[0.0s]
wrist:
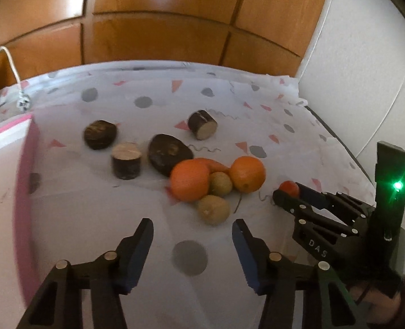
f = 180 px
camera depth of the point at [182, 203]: 164 millimetres
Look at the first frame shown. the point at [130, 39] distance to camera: 318 millimetres
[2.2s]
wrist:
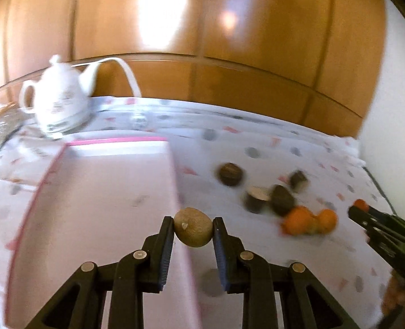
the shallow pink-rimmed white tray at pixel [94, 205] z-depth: 186 millimetres
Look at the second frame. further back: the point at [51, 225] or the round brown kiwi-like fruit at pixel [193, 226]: the point at [51, 225]
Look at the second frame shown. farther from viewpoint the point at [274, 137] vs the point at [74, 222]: the point at [274, 137]
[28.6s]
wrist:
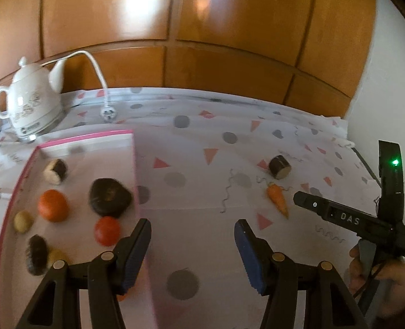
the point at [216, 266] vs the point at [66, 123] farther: the point at [66, 123]
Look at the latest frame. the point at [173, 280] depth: 137 millimetres
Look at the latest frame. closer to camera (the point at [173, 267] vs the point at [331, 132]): the point at [173, 267]
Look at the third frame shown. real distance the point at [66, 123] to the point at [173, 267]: 378 millimetres
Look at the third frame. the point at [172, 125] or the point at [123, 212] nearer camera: the point at [123, 212]
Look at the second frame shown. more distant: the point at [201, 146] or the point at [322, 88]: the point at [322, 88]
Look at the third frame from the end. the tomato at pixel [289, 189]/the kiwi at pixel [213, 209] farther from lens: the tomato
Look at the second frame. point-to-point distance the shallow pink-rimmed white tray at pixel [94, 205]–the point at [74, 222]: 36 millimetres
